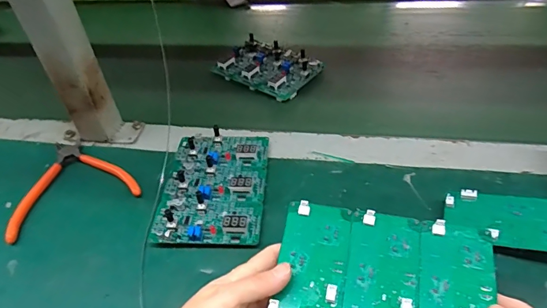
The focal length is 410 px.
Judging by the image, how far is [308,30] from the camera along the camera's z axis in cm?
67.3

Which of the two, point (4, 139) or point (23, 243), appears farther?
point (4, 139)

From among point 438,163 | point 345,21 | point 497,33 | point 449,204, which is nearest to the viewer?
point 449,204

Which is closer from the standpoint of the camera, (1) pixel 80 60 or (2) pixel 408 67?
(1) pixel 80 60

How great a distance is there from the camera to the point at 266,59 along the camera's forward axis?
1.981ft

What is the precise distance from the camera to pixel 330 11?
0.73 metres

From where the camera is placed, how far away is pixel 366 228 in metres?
0.30

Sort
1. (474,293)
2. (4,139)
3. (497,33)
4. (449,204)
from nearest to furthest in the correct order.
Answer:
1. (474,293)
2. (449,204)
3. (4,139)
4. (497,33)

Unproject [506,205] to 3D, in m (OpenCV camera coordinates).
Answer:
(0.206, 0.046, 0.360)

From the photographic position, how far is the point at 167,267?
0.38 metres

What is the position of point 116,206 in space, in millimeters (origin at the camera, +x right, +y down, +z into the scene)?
(-165, 56, 431)

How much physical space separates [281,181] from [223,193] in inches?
2.49

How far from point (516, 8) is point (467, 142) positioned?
0.36 meters

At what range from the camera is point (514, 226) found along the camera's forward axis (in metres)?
0.35

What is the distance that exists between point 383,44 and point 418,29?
0.252 ft

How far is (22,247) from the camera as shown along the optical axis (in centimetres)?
40.1

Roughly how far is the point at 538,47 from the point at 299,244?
515 mm

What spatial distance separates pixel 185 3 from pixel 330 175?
553mm

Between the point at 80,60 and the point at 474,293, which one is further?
the point at 80,60

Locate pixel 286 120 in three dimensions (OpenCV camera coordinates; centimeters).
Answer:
(1.7, -4.3, 52.4)

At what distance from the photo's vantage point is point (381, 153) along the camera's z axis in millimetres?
451

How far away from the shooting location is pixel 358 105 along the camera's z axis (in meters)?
0.54

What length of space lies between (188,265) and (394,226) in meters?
0.20
